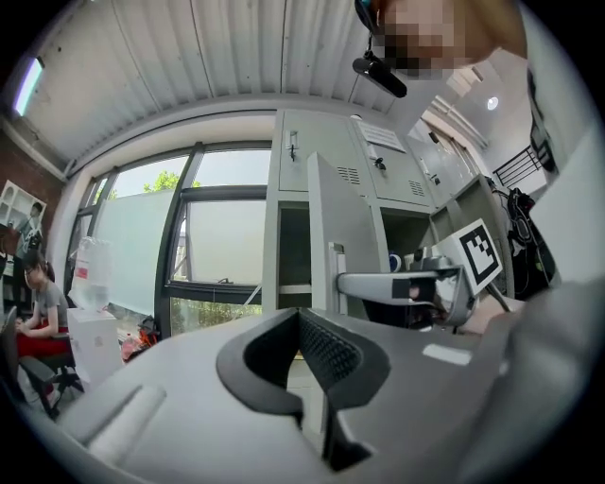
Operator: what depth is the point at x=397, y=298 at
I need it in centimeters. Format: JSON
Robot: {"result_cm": 11.3}
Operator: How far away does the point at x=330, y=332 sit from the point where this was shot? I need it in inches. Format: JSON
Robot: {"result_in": 3.0}
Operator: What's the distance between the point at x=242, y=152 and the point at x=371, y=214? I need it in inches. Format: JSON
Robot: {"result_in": 62.3}
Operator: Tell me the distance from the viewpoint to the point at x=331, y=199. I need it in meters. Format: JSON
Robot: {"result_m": 0.181}
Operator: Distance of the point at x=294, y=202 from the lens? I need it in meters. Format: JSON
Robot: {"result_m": 0.354}
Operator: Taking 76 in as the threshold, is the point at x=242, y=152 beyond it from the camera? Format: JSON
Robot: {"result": false}
